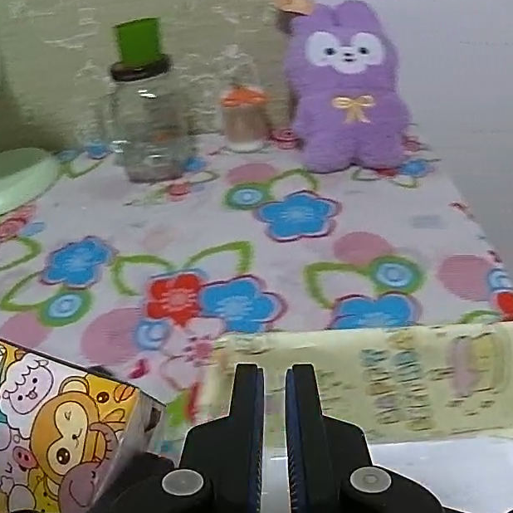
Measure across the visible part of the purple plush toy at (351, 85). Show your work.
Actual size ≈ 11.9 cm
Endpoints: (295, 93), (396, 80)
Size in the image = √((396 - 295)² + (93 - 80)²) = 102 px
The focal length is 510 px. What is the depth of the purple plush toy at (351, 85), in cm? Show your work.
Depth = focal length × actual size / size in the image = 510 × 11.9 / 102 = 59.5 cm
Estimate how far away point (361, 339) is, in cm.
23.4
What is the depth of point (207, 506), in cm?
7.5
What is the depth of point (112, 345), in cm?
37.8
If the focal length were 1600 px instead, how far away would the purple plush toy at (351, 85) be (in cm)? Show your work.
Depth = focal length × actual size / size in the image = 1600 × 11.9 / 102 = 186.7 cm
